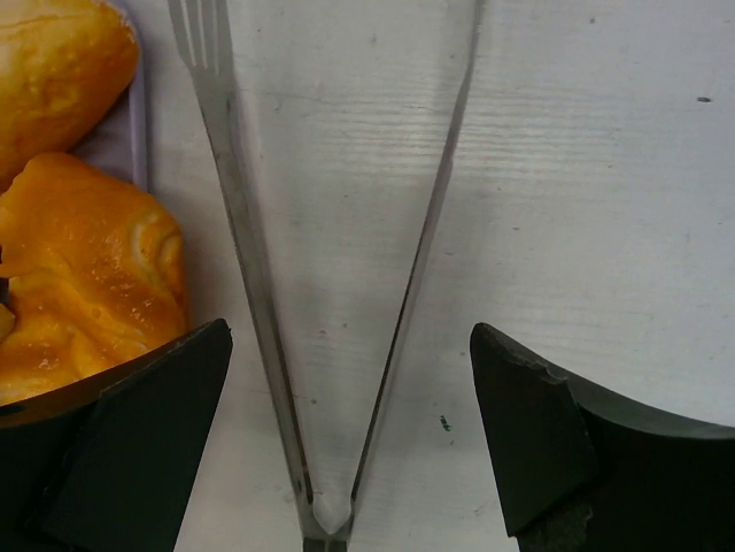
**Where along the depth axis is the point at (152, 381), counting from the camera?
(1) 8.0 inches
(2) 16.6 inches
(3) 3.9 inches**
3

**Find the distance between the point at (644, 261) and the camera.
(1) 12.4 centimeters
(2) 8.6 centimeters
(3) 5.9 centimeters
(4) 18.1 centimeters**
4

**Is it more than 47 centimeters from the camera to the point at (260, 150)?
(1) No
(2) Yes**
1

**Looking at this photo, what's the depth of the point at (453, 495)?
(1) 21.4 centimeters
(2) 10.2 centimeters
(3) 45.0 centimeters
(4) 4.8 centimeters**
1

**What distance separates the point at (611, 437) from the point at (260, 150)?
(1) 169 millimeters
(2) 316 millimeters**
1

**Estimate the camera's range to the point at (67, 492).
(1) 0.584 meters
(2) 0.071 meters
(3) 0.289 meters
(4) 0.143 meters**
2

